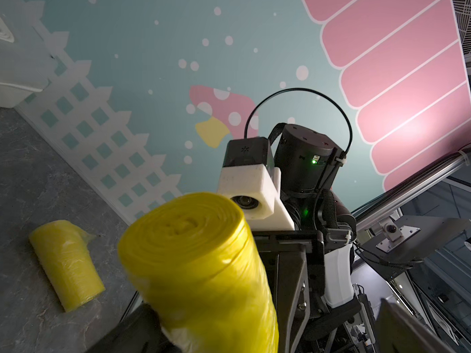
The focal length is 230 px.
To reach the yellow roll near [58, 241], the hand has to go left.
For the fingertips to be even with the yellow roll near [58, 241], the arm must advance 205 mm.
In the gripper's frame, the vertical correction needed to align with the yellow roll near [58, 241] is 126 mm down.
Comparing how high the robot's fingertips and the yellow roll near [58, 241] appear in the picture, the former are lower.
